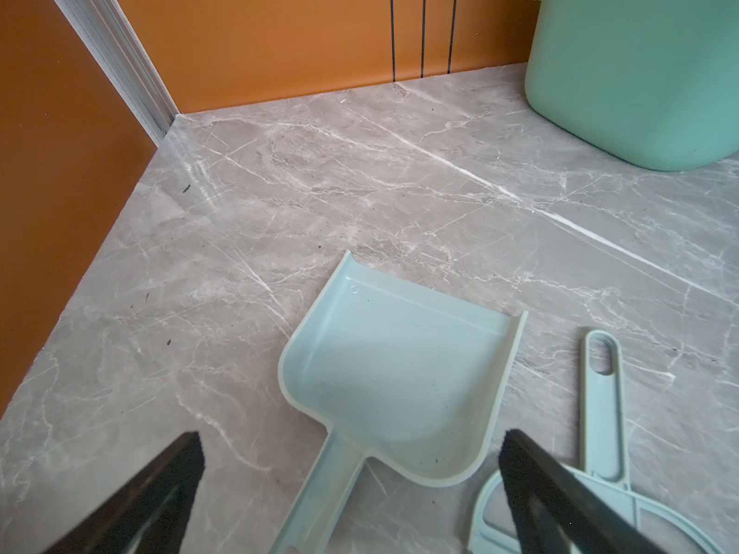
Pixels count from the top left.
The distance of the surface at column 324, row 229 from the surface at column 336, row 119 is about 16.5 cm.
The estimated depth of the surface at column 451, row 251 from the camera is 24.5 cm.
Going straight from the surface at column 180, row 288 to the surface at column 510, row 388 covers 25.6 cm.
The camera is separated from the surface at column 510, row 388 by 18.9 cm.
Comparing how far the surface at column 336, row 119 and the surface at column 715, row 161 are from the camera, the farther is the surface at column 336, row 119.
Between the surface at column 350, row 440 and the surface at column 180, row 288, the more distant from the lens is the surface at column 180, row 288.
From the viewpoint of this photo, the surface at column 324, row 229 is 27.2 cm away.
